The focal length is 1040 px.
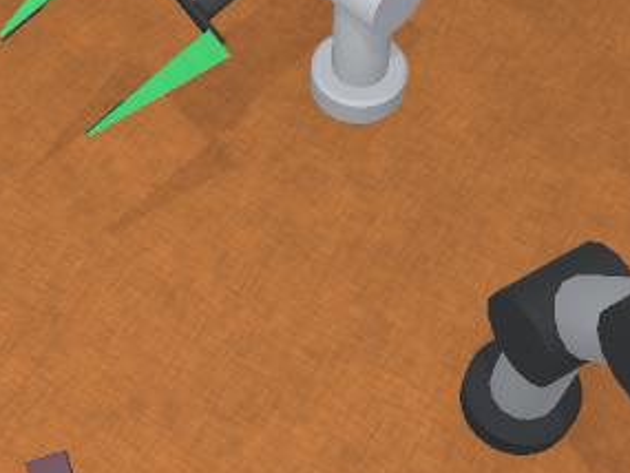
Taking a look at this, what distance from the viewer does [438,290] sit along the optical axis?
94.3 centimetres

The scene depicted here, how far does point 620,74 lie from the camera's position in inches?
42.08

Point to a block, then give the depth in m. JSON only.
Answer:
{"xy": [49, 471], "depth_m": 0.839}

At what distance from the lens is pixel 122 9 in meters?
1.09

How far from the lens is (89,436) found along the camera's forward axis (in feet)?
2.85

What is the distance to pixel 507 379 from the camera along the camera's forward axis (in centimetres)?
81.0

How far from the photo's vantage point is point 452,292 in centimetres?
94.2
